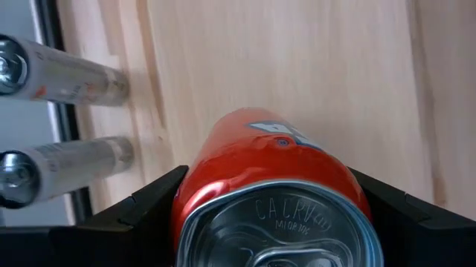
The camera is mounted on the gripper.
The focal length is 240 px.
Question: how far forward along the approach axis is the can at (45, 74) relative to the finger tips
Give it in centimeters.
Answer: 13.0cm.

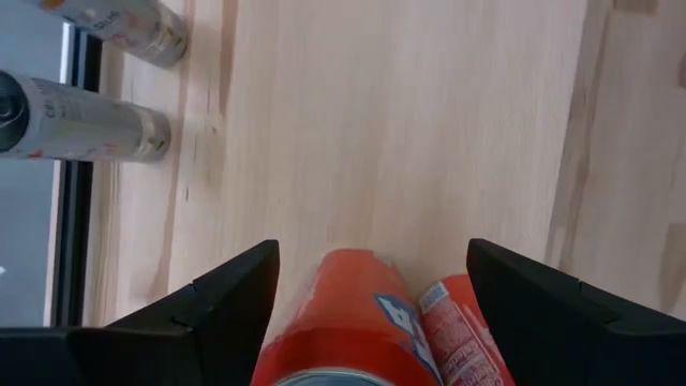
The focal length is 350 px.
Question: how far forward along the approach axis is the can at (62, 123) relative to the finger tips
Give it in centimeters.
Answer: 13.6cm.

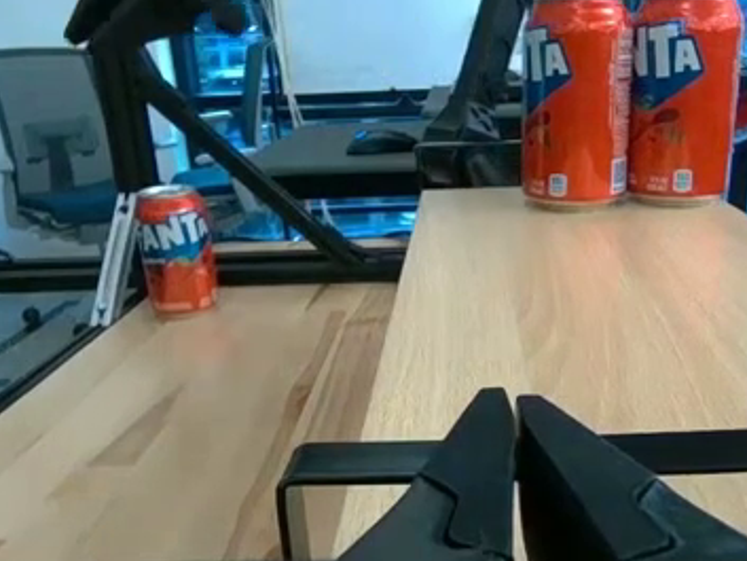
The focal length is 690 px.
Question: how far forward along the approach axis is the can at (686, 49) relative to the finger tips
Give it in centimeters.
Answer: 31.8cm.

